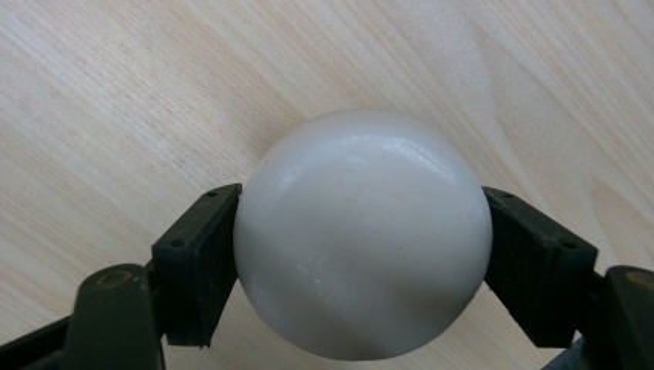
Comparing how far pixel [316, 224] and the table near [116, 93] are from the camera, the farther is the table near [116, 93].
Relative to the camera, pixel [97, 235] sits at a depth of 14.3 cm.
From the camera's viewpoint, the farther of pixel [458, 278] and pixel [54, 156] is pixel [54, 156].
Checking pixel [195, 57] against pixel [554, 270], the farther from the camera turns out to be pixel [195, 57].
